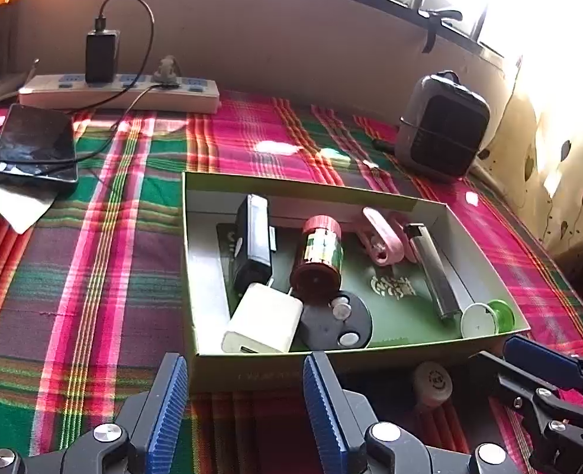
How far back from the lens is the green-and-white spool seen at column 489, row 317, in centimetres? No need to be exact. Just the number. 22
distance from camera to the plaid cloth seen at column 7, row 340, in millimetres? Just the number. 142
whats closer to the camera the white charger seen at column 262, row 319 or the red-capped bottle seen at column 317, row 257 white charger
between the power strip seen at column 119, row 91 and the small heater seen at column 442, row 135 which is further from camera small heater
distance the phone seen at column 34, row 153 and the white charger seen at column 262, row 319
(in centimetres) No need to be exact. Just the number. 23
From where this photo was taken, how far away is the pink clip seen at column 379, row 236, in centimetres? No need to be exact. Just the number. 27
